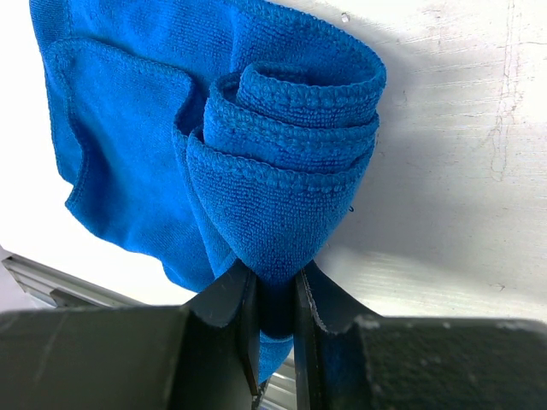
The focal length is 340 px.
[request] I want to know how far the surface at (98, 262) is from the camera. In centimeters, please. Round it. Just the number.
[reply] 35
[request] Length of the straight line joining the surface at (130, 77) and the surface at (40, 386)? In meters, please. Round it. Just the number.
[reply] 0.16
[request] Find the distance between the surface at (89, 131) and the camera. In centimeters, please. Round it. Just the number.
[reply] 19
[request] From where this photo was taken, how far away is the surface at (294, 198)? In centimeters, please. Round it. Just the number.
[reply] 10
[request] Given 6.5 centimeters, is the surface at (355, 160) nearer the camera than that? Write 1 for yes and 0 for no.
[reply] 0
